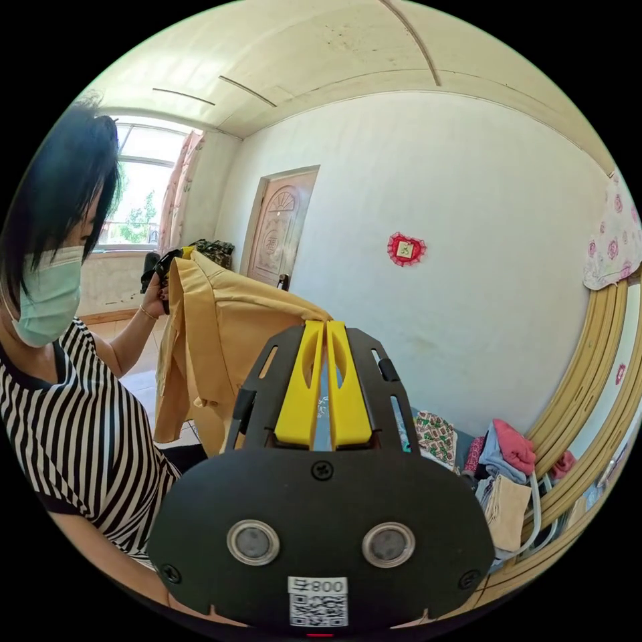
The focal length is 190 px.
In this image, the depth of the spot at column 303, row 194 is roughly 187 cm.
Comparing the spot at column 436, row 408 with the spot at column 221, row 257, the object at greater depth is the spot at column 221, row 257.
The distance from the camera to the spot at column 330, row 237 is 175 cm.
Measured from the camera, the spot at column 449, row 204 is 109 cm away.
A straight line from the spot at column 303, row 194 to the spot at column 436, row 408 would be 262 cm long.
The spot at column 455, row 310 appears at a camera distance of 124 cm.
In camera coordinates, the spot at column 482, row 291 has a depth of 109 cm.
